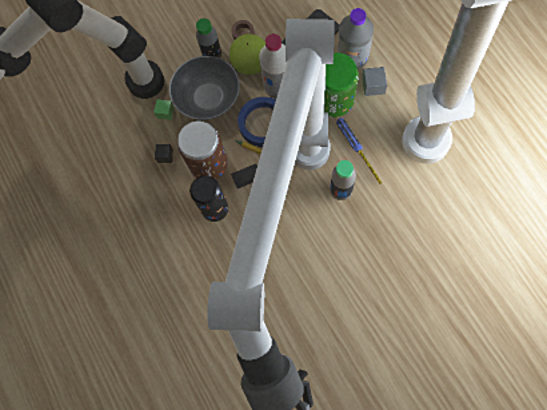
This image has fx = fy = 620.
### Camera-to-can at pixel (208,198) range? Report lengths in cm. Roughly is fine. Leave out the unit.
109

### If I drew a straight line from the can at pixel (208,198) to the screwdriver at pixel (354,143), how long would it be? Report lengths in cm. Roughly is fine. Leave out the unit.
32

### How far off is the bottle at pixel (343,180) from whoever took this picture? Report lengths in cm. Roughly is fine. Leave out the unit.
111

